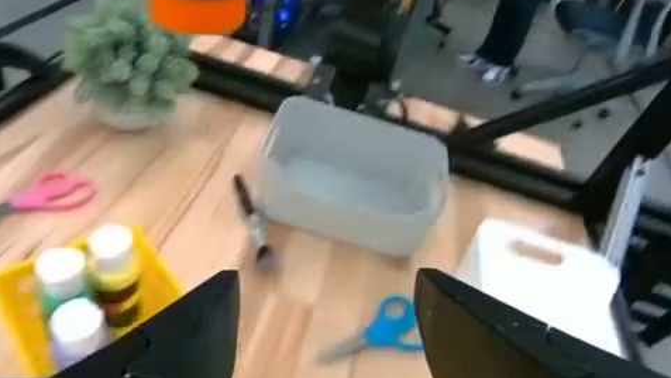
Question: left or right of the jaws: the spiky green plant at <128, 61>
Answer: left

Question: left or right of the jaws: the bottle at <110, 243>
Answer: left

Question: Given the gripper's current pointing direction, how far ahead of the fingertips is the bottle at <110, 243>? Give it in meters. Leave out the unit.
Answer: 0.182

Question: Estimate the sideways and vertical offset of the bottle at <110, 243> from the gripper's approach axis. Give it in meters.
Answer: 0.133 to the left, 0.067 down

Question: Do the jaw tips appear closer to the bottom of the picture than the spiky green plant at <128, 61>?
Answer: yes

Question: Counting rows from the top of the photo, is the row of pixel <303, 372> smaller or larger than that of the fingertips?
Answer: larger

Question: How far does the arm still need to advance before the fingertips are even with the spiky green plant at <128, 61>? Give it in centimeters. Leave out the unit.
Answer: 39.6

